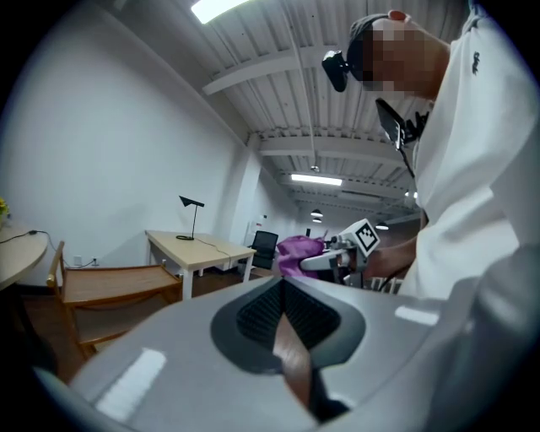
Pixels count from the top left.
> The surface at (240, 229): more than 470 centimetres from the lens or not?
Nope
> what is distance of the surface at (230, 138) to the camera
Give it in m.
Roughly 2.116 metres.
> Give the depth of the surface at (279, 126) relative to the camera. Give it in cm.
Maybe 219.6 centimetres.
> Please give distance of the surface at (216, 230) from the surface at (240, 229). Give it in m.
Around 0.475 metres, point to point.
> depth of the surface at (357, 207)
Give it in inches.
About 182.3 inches from the camera.
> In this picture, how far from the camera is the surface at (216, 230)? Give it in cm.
Somewhere near 221.5 centimetres.
